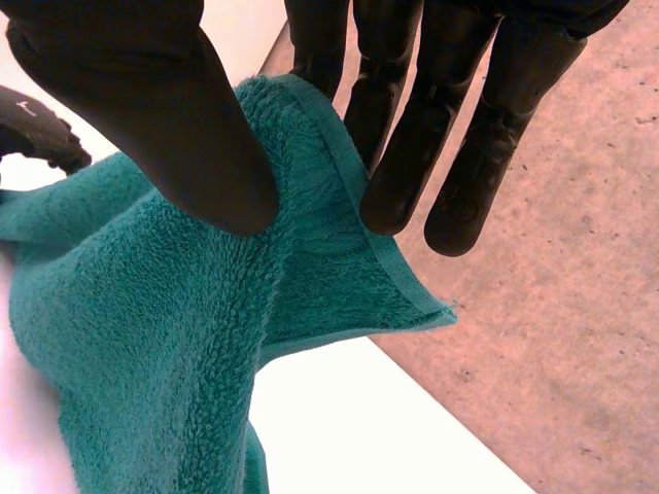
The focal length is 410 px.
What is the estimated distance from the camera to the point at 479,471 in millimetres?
605

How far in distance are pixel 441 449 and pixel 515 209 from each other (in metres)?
0.41

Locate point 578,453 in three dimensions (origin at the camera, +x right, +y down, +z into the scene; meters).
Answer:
(0.394, 0.328, 0.626)

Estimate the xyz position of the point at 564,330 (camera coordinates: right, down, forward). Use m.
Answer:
(0.383, 0.140, 0.645)

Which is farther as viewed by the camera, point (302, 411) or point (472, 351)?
point (472, 351)

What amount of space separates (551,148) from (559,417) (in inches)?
17.17

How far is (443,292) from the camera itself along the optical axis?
746 mm

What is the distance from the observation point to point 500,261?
0.70 m

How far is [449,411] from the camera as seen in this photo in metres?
0.73

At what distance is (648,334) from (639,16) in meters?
0.48

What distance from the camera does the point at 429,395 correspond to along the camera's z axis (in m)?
0.74

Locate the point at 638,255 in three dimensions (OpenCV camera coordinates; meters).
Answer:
(0.469, 0.018, 0.602)

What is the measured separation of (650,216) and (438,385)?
1.420 feet

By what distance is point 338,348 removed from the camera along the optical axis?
701 millimetres

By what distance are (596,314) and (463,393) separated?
0.25m

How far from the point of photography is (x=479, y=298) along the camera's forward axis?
2.339ft

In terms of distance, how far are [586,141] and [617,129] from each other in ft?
0.14

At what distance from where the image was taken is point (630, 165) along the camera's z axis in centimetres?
61.3

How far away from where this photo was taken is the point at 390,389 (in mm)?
679

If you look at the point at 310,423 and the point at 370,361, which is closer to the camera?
the point at 310,423
